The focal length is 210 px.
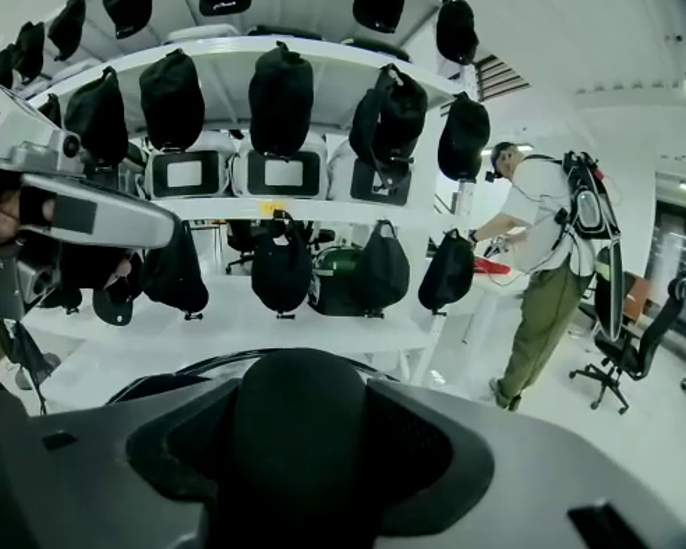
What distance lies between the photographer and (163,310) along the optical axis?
586mm

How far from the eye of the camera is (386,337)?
29.03 inches

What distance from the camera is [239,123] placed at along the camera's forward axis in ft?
2.67

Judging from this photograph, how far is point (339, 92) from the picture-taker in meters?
0.59

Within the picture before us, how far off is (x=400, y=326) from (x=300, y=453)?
795 millimetres

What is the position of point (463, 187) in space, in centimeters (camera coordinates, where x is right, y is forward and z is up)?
(38.5, 61.2, 26.8)

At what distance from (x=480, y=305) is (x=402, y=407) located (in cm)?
120.6

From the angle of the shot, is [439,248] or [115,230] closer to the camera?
[115,230]

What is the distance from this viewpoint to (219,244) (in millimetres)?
2810

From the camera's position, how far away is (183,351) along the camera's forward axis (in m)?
0.48

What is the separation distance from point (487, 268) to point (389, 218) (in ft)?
3.52

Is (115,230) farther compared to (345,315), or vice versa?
(345,315)

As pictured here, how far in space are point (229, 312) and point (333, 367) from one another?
698 millimetres

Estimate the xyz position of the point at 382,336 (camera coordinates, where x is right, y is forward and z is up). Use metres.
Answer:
(0.144, 0.739, -0.219)

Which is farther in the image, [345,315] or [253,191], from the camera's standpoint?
[345,315]

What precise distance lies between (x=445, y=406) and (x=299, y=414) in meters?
0.06

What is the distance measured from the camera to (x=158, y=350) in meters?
0.46

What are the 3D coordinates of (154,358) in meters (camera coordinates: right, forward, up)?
(-0.529, 0.428, -0.248)

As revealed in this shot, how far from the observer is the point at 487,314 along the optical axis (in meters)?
0.99

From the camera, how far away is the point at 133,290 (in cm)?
40.1

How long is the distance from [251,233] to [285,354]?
2317mm
